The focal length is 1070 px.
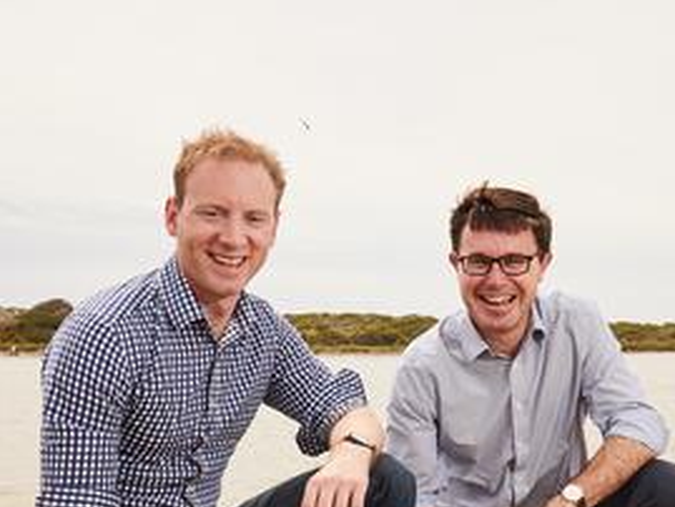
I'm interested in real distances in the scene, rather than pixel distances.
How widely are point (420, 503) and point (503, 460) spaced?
42 cm

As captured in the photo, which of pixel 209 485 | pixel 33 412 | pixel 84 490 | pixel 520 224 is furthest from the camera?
pixel 33 412

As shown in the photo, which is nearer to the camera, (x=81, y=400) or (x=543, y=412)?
(x=81, y=400)

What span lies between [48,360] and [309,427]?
1.03 metres

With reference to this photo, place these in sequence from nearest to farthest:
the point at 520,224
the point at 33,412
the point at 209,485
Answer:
the point at 209,485, the point at 520,224, the point at 33,412

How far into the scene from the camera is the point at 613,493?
4244mm

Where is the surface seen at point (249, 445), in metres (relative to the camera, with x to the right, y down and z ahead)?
(-1.68, 3.73, 20.95)

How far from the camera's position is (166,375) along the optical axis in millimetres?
3241

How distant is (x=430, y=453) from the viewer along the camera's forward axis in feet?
14.3

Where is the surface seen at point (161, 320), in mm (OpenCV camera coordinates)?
(-513, 201, 3275)

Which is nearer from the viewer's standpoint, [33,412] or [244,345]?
[244,345]

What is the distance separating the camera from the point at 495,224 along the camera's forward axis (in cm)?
423

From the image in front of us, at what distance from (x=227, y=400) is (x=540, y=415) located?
1.56 m

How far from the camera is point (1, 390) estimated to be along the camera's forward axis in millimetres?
37976

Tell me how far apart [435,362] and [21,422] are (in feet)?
72.7

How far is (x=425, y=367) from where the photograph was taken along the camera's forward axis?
440 centimetres

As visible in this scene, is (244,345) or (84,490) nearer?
(84,490)

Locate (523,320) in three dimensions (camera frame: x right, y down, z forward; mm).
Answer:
(771, 275, 4392)

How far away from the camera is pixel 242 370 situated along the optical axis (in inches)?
138

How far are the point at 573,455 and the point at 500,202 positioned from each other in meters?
1.18

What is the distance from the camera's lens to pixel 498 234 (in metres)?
4.24

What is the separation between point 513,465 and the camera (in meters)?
4.40

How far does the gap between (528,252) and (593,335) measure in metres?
0.51
